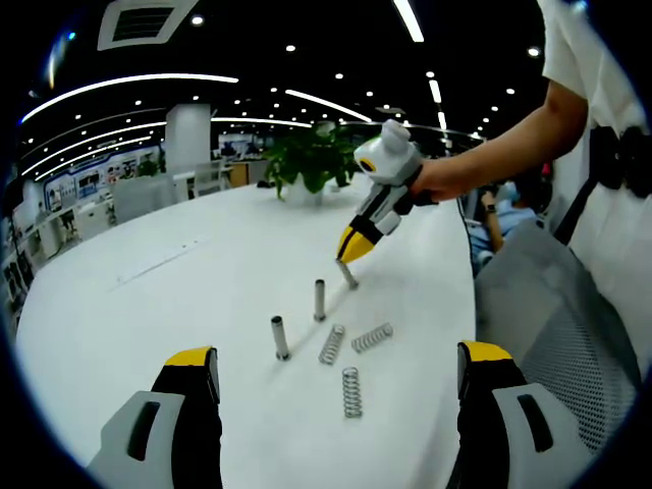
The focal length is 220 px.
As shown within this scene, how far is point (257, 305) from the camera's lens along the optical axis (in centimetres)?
28.9

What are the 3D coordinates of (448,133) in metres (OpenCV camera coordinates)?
(3.147, -3.163, 4.719)

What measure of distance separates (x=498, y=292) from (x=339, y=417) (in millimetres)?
305

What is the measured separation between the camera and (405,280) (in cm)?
36.3

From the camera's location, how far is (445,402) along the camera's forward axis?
15.5cm

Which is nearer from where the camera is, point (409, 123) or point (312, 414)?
point (312, 414)

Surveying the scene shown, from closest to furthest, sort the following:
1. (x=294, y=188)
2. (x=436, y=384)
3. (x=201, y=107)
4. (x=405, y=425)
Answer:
(x=405, y=425), (x=436, y=384), (x=294, y=188), (x=201, y=107)

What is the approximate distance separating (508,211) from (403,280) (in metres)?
0.986

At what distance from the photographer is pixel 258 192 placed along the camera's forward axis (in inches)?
40.49

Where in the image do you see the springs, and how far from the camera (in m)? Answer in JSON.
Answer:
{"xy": [350, 392], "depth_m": 0.177}

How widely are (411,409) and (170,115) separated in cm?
611.3

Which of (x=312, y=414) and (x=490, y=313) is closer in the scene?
(x=312, y=414)

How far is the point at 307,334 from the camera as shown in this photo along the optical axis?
0.814ft

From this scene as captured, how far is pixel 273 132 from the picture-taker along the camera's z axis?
549.0 centimetres

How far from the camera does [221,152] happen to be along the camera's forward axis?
4966 millimetres

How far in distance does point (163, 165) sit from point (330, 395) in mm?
5754

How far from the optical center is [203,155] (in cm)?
437.7

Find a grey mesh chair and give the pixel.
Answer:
(550, 307)

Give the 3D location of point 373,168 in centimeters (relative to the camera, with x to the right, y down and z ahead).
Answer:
(5.2, -10.7, 27.1)
